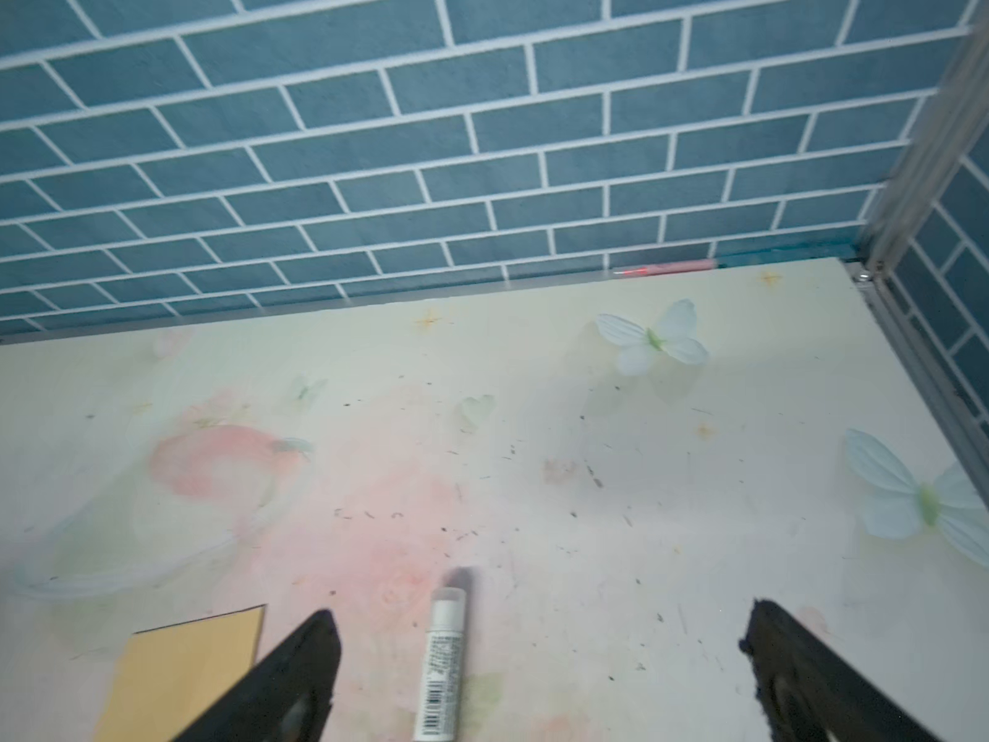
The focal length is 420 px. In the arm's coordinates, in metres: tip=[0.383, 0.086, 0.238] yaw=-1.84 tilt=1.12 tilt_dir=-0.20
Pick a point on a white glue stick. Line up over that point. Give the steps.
White glue stick: at (442, 662)
Spot straight below the gripper: (582, 693)
Offset right in the image ≈ -0.093 m
Offset up in the image ≈ 0.017 m
Image right, in the arm's axes = (cos(yaw), sin(yaw)) = (cos(-1.84), sin(-1.84)) = (-0.266, -0.964)
Image up, in the arm's axes = (-sin(yaw), cos(yaw)) = (0.964, -0.266)
Move = offset right * image right + offset up * image up = -0.093 * (-0.266, -0.964) + 0.017 * (0.964, -0.266) = (0.041, 0.085) m
New position = tip + move = (0.383, 0.086) + (0.041, 0.085) = (0.424, 0.171) m
Distance to move = sqrt(0.041^2 + 0.085^2) = 0.094 m
Lined up to begin with (within 0.02 m)? 0.094 >= 0.02, so no
